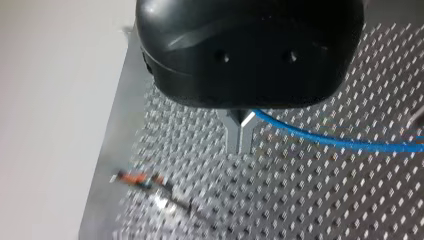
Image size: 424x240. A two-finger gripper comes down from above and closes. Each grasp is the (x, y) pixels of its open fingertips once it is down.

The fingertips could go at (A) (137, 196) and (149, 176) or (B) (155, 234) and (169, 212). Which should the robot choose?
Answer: A

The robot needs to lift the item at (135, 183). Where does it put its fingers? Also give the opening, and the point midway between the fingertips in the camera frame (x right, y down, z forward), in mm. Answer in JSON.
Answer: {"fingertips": [[146, 202], [163, 169]], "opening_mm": 45, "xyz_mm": [-74, 69, 373]}

